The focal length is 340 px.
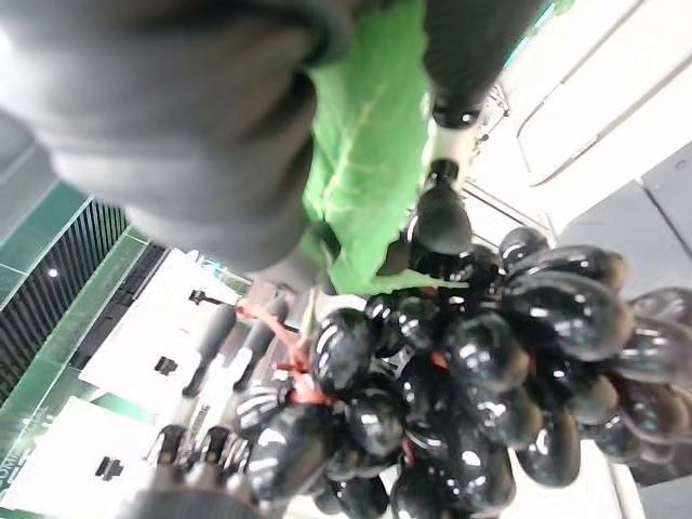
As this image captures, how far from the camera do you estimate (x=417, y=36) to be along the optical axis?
6.6 centimetres

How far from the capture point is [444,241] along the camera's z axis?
4.07 inches

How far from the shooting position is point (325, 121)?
0.275 feet

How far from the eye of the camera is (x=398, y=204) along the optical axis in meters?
0.10

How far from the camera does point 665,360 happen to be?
9.2 centimetres

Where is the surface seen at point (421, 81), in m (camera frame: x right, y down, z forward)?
(0.019, -0.041, 0.072)

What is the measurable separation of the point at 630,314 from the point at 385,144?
78mm

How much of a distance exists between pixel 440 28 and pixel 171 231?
0.07m

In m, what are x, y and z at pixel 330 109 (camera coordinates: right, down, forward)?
(0.000, -0.039, 0.081)

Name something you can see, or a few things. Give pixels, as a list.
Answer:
- green leaf [368, 150]

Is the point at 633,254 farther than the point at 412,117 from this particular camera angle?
Yes

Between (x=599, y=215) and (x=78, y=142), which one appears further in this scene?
(x=599, y=215)

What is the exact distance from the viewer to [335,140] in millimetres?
86

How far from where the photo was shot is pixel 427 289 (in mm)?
117

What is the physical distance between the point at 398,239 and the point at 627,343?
6.8cm

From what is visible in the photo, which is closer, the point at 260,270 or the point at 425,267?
the point at 260,270

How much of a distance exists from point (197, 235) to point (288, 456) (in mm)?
84

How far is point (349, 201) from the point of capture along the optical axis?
0.10 meters
